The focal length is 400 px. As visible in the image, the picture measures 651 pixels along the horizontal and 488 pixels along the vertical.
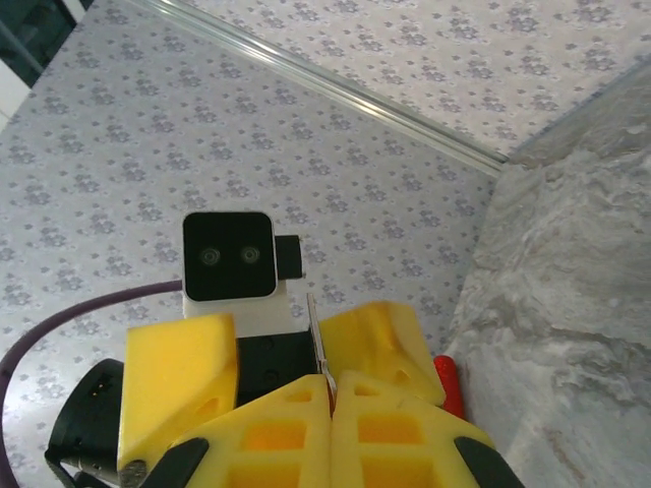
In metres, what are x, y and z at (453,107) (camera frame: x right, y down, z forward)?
(0.254, -0.277, 0.796)

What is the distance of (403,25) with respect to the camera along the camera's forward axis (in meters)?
0.666

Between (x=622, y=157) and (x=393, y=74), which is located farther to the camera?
(x=393, y=74)

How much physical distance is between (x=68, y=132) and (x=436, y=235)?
2.511ft

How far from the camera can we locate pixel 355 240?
813 mm

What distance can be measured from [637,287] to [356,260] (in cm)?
48.2

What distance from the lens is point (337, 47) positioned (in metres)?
0.772

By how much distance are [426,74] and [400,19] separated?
0.123 meters

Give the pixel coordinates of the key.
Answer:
(317,329)

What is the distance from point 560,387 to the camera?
1.410 ft

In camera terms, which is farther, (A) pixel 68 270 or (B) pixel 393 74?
(B) pixel 393 74

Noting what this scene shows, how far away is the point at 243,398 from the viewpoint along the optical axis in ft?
0.512

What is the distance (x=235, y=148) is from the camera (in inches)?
31.89

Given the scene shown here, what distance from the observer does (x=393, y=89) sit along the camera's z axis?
821 mm

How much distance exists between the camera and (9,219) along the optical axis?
28.17 inches

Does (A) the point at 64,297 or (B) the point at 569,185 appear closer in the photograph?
(B) the point at 569,185

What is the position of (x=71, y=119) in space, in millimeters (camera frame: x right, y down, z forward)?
(-500, -245, 770)

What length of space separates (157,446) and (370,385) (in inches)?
1.98
